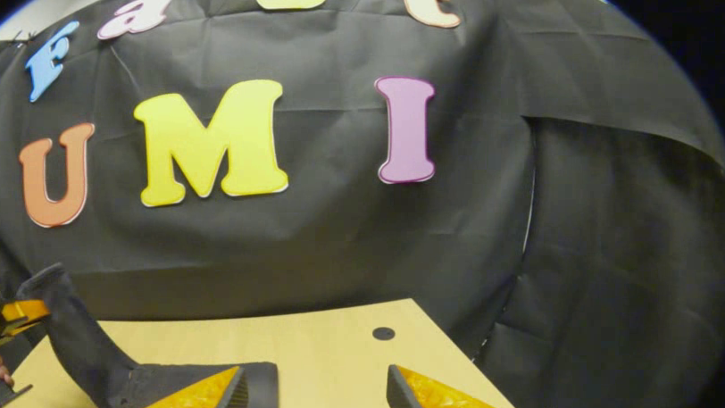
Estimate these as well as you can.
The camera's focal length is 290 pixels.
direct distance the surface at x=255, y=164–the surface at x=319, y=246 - 11 in
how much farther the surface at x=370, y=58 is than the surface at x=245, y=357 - 8 in
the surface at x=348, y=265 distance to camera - 29 in
